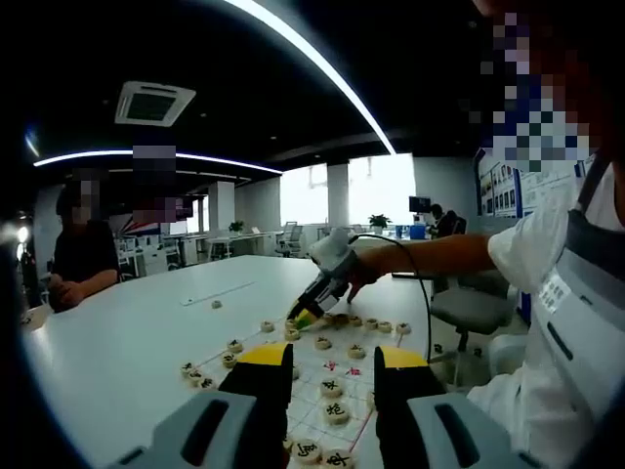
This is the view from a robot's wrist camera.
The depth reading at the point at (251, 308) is 0.48 m.
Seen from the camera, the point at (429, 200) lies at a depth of 3.92 m.
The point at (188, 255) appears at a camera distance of 4.55 m.
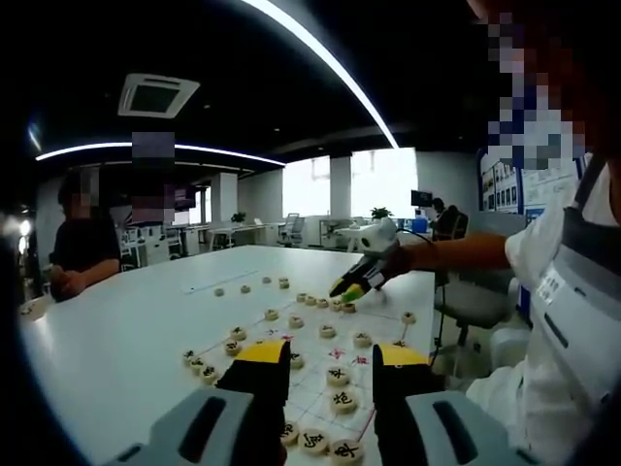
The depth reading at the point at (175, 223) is 2.61 m.
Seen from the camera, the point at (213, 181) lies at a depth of 5.88 m.
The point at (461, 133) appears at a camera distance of 3.00 m.
